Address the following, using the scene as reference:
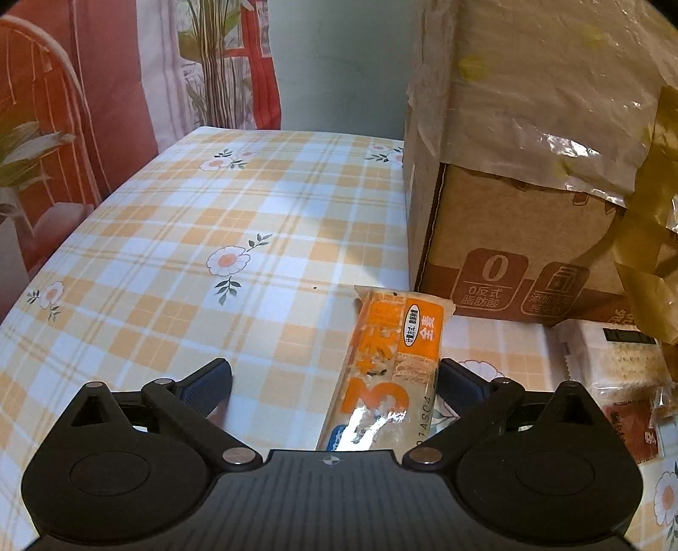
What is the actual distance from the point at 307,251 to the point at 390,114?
128.0cm

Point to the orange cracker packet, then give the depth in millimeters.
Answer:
(388, 377), 116 millimeters

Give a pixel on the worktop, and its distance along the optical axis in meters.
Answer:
[169,254], 0.214 meters

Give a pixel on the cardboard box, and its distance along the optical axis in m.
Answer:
(530, 254), 0.135 m

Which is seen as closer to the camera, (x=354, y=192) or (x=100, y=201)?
(x=354, y=192)

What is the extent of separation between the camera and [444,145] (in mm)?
110

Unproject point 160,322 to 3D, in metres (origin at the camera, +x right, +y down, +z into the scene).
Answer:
(-0.108, 0.028, 0.170)

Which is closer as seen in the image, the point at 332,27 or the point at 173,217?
the point at 173,217

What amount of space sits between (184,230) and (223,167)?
114 millimetres

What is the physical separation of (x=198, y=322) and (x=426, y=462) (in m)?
0.153

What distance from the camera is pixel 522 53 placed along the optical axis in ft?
0.247

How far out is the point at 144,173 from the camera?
12.70 inches

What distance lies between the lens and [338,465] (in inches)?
2.27

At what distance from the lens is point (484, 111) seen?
0.095m

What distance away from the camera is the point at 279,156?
33.0 centimetres

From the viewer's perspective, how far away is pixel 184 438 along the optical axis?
6.5 cm

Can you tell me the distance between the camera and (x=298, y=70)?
0.911 metres

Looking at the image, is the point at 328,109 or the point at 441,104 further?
the point at 328,109

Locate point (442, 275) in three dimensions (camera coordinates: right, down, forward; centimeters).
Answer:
(5.2, 0.0, 15.4)

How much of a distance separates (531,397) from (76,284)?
293mm
